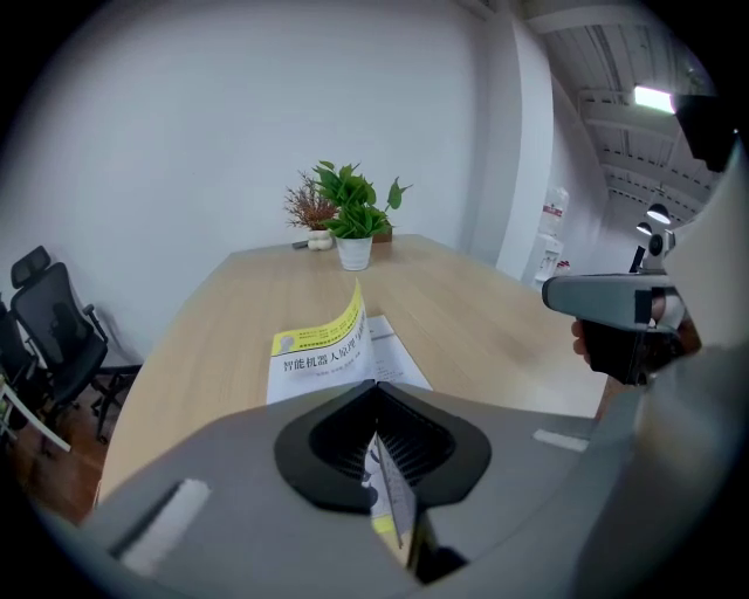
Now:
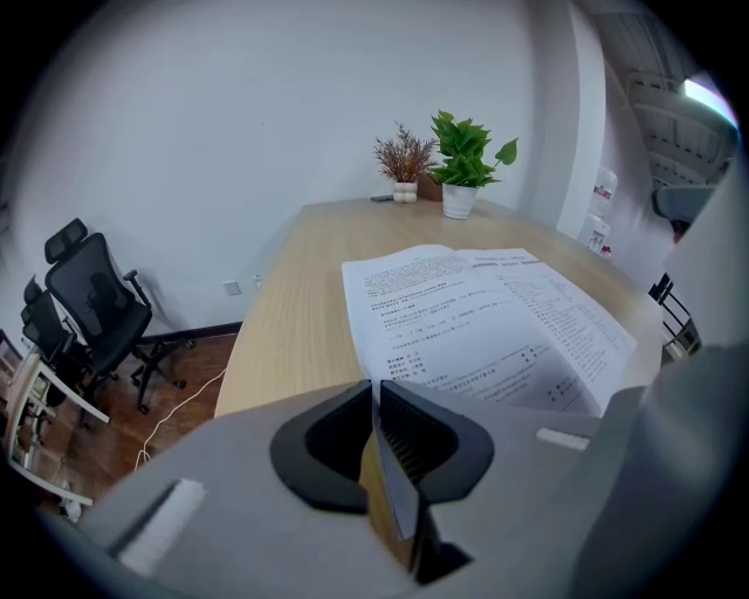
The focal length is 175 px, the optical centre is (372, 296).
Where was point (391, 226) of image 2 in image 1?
[271, 290]
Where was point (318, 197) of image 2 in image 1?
[245, 244]
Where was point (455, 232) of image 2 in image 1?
[330, 293]
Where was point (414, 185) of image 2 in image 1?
[326, 232]
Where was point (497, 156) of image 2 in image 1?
[389, 200]
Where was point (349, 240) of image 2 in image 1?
[222, 311]
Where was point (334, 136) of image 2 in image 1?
[255, 184]
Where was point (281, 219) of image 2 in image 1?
[213, 265]
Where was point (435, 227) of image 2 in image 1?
[314, 288]
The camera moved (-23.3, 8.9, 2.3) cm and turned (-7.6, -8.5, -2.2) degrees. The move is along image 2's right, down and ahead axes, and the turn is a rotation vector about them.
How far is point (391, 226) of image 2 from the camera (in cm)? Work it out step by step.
Match in image 1: (271, 290)
Lens distortion: too large to triangulate
Depth by eye ≈ 40.4 cm
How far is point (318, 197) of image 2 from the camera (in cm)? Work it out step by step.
Match in image 1: (245, 244)
Lens distortion: too large to triangulate
Depth by eye ≈ 71.9 cm
